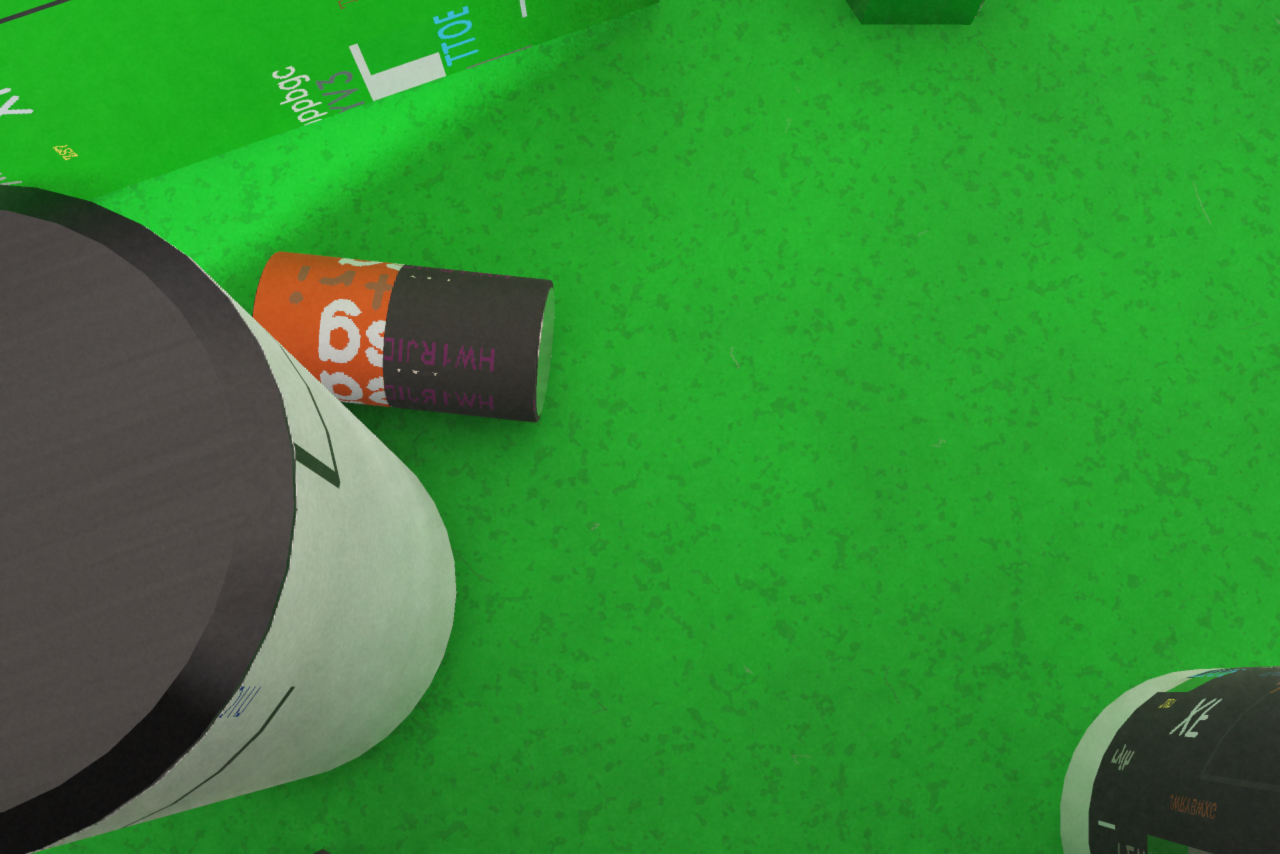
Operator: how far between the battery at column 413, row 333 and the can at column 185, row 542
In centimeters, please. Digits only.
Robot: 10.7
Operator: Please report the distance between the lens and the can at column 185, row 542. In centimeters, please. Digits only.
Robot: 11.8
Operator: Let me know the depth of pixel column 333, row 327. In centimeters, please. Digits only.
Robot: 22.2
Operator: Range to the battery at column 413, row 333 (centimeters)? Digits only.
Robot: 22.2
Operator: What's the camera depth reading for pixel column 38, row 491 (centimeters)? Digits only.
Robot: 11.9
